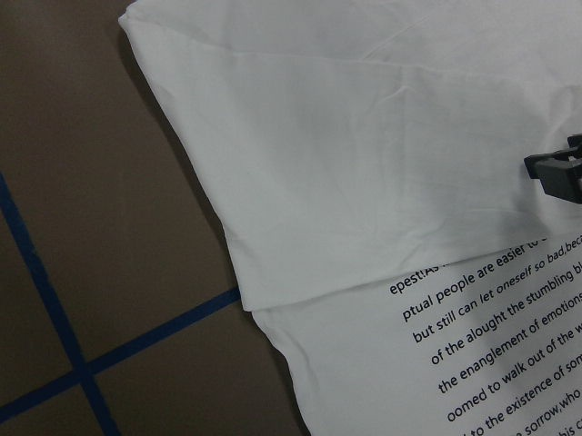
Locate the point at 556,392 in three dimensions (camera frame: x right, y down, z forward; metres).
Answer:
(0.229, 0.149, 0.362)

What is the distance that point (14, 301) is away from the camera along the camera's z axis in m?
0.293

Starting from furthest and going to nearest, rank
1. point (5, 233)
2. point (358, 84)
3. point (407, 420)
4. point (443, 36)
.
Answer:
point (443, 36)
point (358, 84)
point (407, 420)
point (5, 233)

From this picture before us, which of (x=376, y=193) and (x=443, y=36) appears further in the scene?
(x=443, y=36)

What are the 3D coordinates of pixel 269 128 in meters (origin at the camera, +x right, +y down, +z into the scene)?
(-0.018, -0.077, 0.353)

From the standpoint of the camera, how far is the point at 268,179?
345 millimetres

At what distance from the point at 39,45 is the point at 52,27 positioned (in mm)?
18

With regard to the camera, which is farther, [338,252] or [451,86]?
[451,86]

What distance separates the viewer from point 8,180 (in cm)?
30.6

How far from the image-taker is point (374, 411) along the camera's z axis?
12.81 inches

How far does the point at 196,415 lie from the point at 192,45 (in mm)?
291

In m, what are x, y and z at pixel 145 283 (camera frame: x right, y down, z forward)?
(-0.108, 0.047, 0.313)

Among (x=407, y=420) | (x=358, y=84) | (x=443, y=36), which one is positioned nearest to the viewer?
(x=407, y=420)

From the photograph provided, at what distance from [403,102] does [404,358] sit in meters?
0.223

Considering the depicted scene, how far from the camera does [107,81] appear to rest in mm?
334

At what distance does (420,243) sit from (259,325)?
0.492ft

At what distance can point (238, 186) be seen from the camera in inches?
13.33

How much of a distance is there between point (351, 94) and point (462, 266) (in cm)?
17.8

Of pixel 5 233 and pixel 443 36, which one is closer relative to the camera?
pixel 5 233

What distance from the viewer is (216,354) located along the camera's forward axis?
31.4 centimetres

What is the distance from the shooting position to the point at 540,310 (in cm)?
37.3

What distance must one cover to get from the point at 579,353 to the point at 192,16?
447mm

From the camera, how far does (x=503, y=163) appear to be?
1.286 ft
